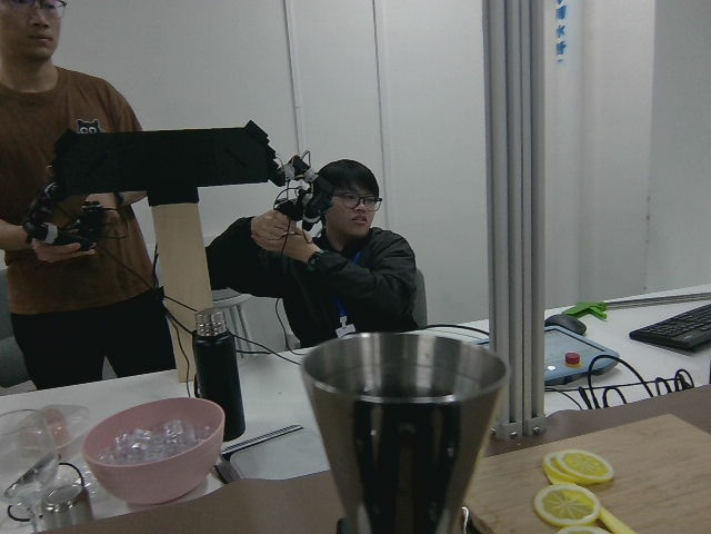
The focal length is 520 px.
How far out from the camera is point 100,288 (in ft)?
4.786

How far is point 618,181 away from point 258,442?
2230mm

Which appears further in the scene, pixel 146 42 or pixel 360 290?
pixel 146 42

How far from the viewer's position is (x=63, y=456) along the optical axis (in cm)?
83.9

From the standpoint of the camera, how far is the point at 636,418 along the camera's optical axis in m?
0.687

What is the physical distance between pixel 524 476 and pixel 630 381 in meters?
0.581

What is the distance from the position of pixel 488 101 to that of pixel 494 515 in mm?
435

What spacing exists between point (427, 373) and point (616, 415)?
638 mm

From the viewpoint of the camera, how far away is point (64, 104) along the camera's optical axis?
137.0cm

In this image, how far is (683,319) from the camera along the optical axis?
1.279 m

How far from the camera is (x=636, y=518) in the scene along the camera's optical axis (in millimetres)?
478

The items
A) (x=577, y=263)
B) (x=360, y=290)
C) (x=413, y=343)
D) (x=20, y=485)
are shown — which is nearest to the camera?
(x=413, y=343)

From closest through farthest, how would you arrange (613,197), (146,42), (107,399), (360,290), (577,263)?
(107,399), (360,290), (146,42), (613,197), (577,263)

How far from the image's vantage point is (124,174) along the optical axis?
1.047 metres

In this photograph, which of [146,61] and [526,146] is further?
[146,61]

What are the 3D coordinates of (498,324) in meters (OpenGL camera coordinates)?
(0.170, -0.065, -0.620)

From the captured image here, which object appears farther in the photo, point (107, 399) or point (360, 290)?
point (360, 290)

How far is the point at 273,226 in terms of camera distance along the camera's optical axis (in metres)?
1.295

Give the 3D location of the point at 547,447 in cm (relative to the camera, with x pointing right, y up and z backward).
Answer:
(22.3, -20.7, -60.2)

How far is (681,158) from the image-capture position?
2330 mm

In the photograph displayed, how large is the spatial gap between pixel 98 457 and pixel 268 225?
70.1 cm

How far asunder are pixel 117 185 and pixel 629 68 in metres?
2.267

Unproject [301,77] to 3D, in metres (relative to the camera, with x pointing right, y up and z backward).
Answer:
(-0.262, 0.926, -2.486)
